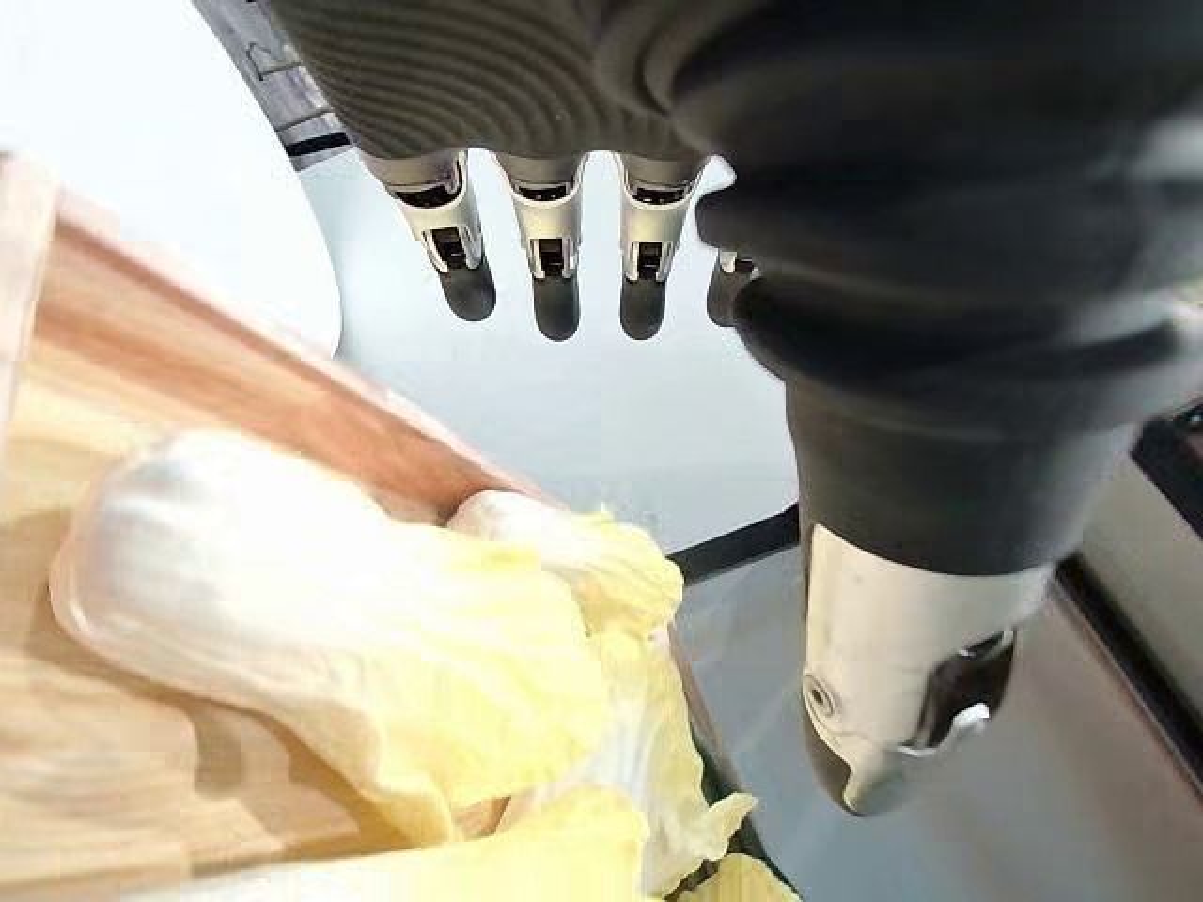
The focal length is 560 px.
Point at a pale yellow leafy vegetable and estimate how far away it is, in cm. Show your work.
Pixel: (624, 581)
Endpoints: (495, 491), (669, 620)
Apparent size = √((669 - 495)² + (620 - 491)²) = 217 px
Physical size ≈ 13.8 cm
Depth = focal length · physical size / apparent size = 560 · 13.8 / 217 = 35.6 cm
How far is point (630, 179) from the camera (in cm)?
13.9
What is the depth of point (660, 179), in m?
0.132
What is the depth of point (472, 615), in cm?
20.3
